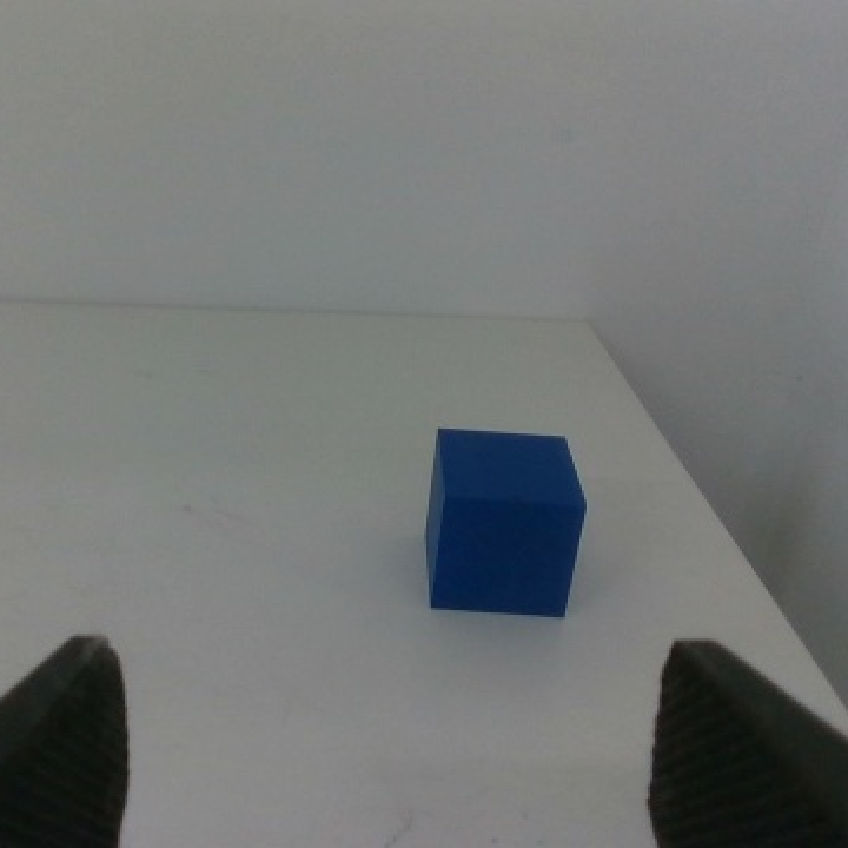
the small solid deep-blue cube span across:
5.2cm
